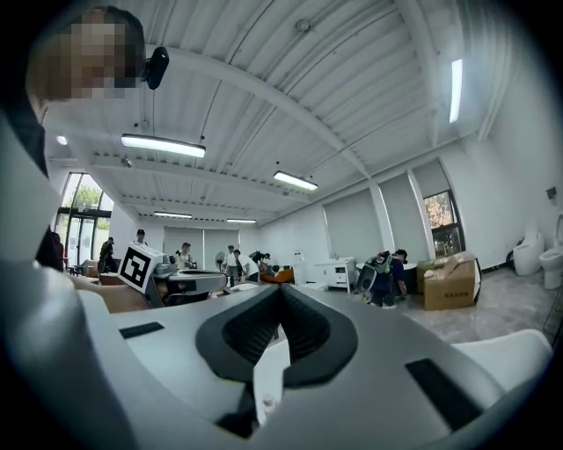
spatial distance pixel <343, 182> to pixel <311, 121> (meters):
2.30
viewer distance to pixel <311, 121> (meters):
1.48
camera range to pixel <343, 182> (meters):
3.38
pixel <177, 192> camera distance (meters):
2.93
